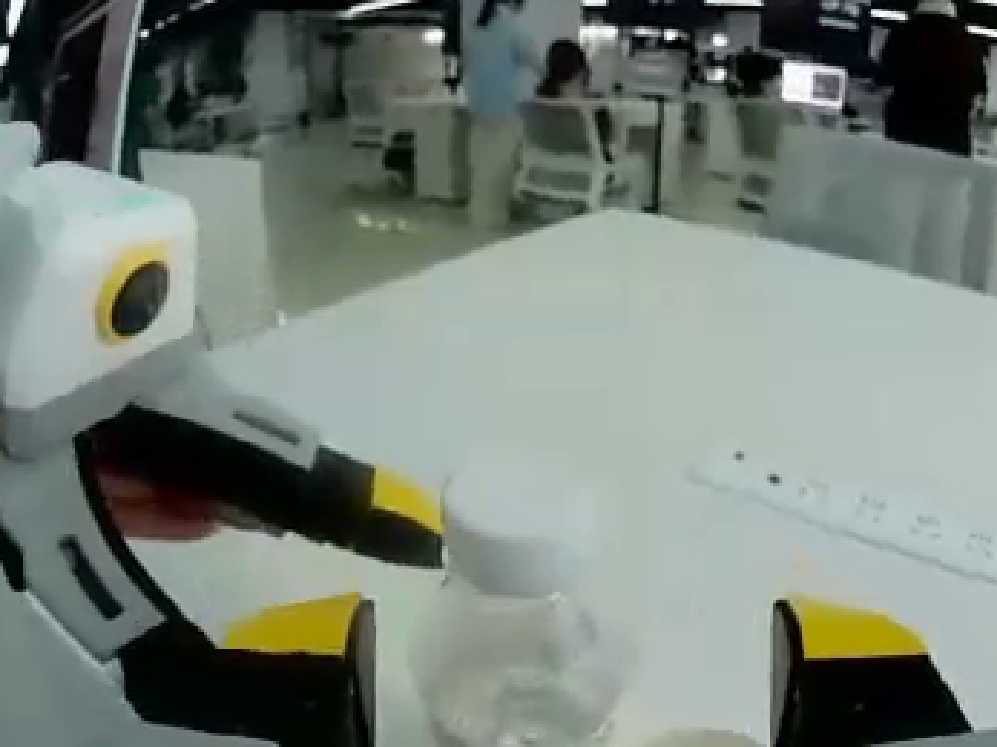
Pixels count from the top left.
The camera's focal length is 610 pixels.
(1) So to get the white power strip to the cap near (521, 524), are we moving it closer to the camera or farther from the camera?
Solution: closer
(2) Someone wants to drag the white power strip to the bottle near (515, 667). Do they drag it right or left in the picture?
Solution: left
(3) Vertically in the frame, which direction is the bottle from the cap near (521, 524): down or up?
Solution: down
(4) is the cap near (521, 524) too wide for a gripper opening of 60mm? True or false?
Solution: False.
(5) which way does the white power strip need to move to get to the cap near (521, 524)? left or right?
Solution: left
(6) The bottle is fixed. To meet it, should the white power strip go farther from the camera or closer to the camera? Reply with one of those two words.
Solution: closer
